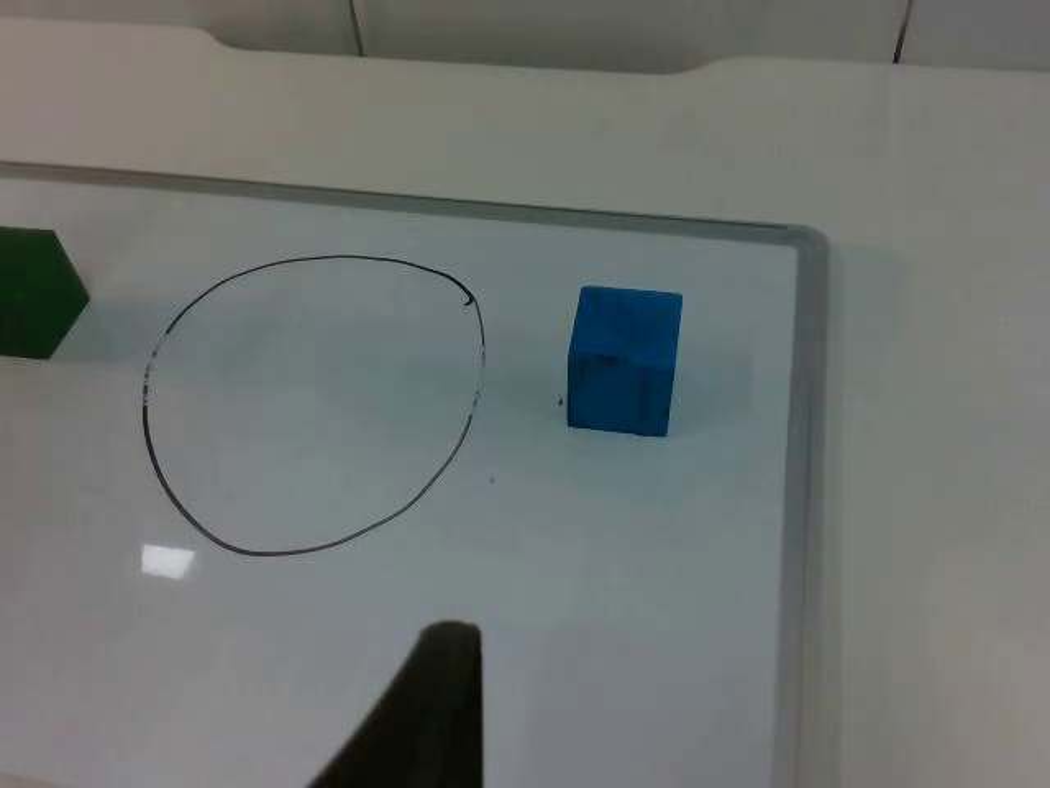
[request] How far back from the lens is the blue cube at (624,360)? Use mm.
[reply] The z-distance from the camera to the blue cube at (624,360) is 440 mm.
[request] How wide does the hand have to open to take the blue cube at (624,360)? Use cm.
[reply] For the blue cube at (624,360), the width is 4.8 cm.
